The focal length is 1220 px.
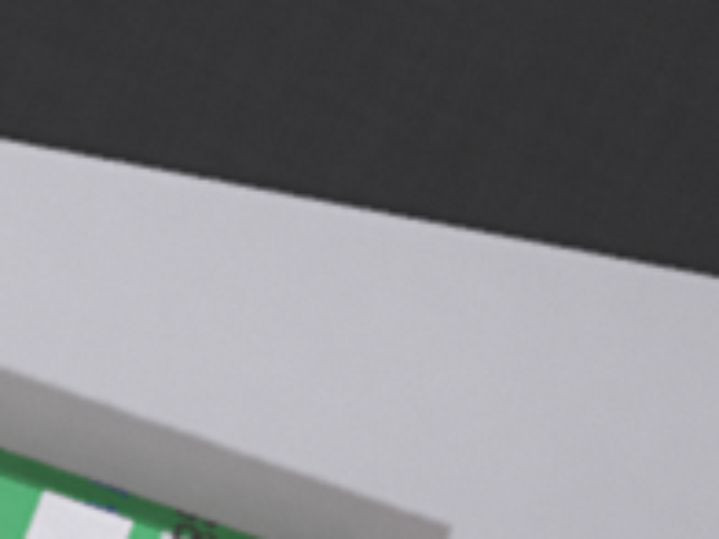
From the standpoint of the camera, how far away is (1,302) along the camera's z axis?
24.6 cm

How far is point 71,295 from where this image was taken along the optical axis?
24.7 centimetres

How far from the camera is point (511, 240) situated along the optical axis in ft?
0.839

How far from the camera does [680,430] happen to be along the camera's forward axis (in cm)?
27.2
